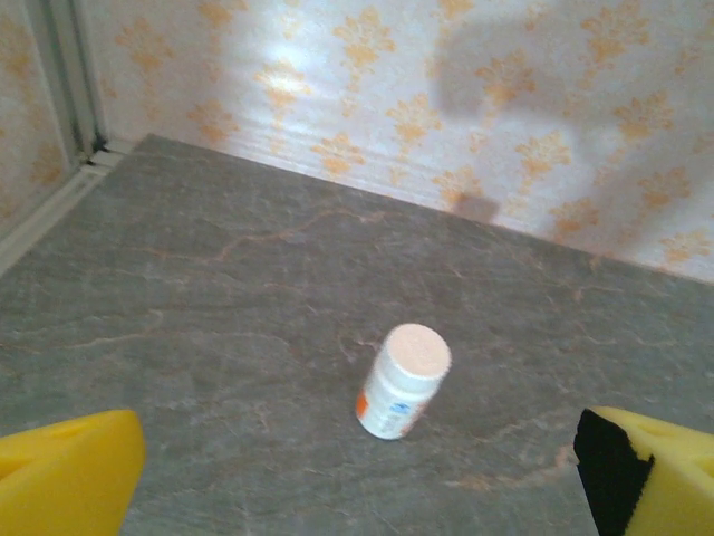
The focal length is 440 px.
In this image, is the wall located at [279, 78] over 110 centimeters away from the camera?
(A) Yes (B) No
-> (B)
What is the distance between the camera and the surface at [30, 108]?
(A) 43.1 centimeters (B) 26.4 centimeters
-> (A)
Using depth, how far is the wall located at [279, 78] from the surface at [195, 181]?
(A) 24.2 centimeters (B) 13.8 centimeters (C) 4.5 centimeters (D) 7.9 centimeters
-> (B)
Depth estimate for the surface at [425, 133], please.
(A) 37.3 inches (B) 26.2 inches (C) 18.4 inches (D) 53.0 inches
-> (C)
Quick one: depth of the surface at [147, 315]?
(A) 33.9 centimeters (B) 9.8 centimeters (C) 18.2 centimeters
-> (A)
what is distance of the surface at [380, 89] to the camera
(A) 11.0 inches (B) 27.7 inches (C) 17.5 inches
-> (C)
